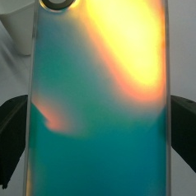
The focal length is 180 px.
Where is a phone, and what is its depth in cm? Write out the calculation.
Position in the image: (100, 100)
Opposite edges: (29, 97), (169, 97)
Size in the image = 169 - 29 = 140 px
Physical size ≈ 6.4 cm
Depth = focal length * physical size / size in the image = 180 * 6.4 / 140 = 8.2 cm
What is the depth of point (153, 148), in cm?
7.9
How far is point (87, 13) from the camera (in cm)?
8.4
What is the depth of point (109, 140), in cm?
7.9
